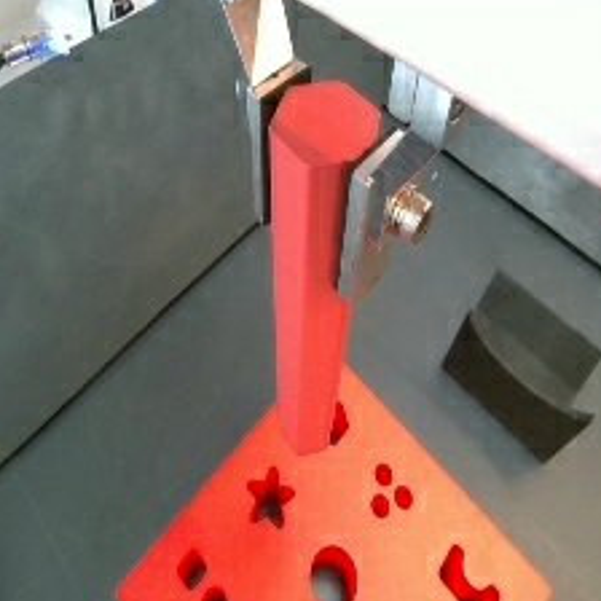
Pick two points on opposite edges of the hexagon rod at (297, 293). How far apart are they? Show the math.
Physical span ~ 13.8 cm
Edge pixels: (279, 415), (331, 81)
Apparent span = sqrt((331 - 279)**2 + (415 - 81)**2) = 338 px
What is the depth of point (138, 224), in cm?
42.8
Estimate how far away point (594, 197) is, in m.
0.49
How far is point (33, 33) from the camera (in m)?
0.68
